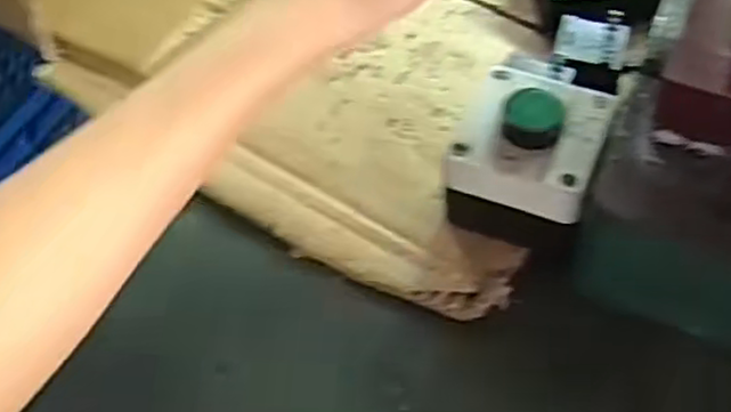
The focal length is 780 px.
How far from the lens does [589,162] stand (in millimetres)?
336

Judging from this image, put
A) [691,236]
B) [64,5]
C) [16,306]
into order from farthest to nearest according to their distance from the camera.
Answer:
1. [64,5]
2. [691,236]
3. [16,306]

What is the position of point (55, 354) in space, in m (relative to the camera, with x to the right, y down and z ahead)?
(-0.105, 0.051, 0.291)

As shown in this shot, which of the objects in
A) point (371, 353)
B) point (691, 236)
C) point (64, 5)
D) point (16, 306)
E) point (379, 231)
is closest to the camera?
point (16, 306)

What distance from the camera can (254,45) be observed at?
312mm

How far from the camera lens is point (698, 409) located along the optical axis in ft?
1.07

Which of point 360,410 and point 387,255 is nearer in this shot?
point 360,410

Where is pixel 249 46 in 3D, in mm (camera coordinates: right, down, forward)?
(-44, -62, 311)

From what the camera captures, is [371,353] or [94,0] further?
[94,0]

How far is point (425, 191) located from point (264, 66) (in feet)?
0.41

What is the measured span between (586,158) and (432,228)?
0.289 feet

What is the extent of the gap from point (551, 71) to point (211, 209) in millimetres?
189

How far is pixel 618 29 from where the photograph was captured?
0.42 metres

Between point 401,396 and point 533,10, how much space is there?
253 mm

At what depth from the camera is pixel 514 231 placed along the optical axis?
14.88 inches

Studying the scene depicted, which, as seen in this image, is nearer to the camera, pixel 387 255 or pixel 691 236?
pixel 691 236

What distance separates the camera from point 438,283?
0.37 meters

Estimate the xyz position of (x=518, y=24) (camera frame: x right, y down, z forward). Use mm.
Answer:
(94, -111, 470)

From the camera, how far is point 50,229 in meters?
0.27

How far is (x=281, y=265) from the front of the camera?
0.38m

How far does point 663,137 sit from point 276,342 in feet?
0.63

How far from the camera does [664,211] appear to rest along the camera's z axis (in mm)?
322

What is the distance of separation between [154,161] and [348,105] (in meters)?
0.16
